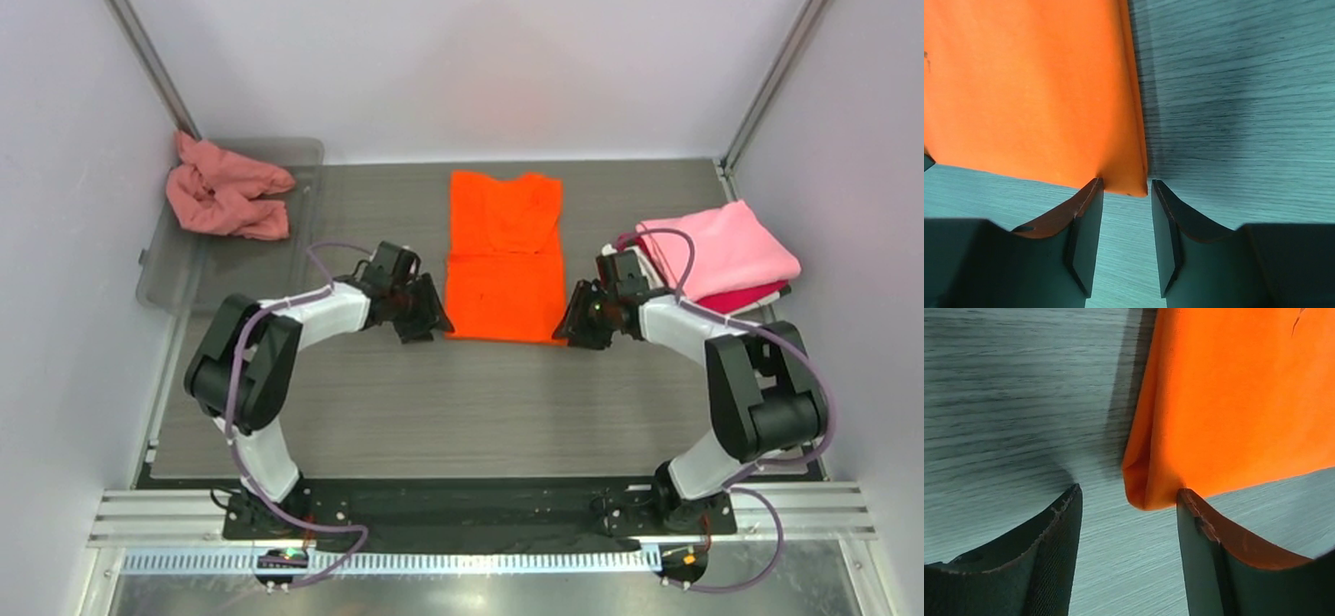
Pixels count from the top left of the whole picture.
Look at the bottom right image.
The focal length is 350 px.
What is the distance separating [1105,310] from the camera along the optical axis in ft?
0.39

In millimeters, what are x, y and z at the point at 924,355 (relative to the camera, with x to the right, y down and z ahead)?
(-59, -31, 99)

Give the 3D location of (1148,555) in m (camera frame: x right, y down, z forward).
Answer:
(0.012, 0.056, 0.211)

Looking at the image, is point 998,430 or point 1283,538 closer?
point 998,430

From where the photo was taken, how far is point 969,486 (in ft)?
0.42

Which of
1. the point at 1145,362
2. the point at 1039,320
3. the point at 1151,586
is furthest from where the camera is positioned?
the point at 1151,586

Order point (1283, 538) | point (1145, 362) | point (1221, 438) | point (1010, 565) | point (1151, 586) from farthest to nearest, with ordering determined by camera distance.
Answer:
point (1283, 538) → point (1151, 586) → point (1221, 438) → point (1145, 362) → point (1010, 565)

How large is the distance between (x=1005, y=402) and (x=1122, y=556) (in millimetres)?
115

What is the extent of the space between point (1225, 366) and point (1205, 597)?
3.84 inches

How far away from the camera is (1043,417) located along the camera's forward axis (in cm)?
12.8

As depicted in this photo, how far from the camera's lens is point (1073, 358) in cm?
12.2

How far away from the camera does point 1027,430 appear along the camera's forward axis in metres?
0.13

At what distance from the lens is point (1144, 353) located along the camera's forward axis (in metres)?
0.14

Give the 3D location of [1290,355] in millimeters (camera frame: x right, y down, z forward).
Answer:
(79, -52, 164)

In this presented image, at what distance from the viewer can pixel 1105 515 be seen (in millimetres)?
172

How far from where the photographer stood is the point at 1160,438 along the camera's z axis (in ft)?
0.48

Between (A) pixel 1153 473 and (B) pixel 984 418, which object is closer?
(B) pixel 984 418

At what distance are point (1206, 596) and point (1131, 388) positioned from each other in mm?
86

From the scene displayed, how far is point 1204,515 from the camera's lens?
0.11 meters

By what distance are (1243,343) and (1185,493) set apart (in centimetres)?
7.0

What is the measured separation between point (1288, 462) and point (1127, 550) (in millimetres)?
109

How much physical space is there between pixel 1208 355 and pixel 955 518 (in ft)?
0.38

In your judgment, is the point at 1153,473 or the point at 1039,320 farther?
the point at 1153,473
